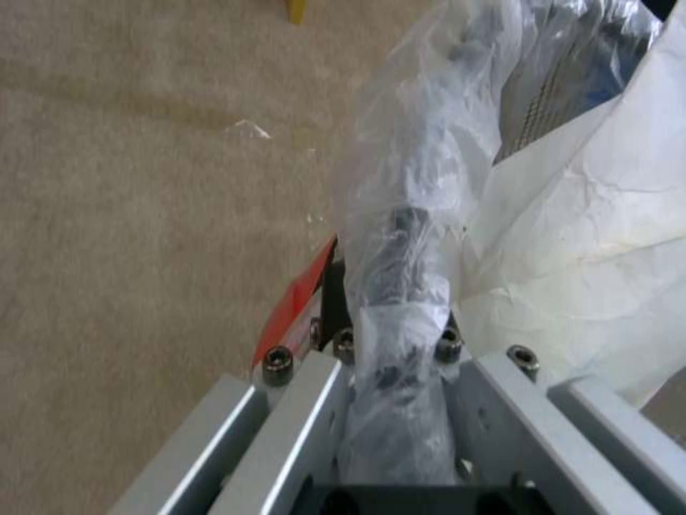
Checking: how far is point 87,332 from my camera right now (metres)? Leave out the unit. 0.413
Distance from point 143,202 to point 32,105 (metres)? Leave out the unit. 0.183
Of point 32,105 and point 200,50, which one is farther from the camera? point 200,50
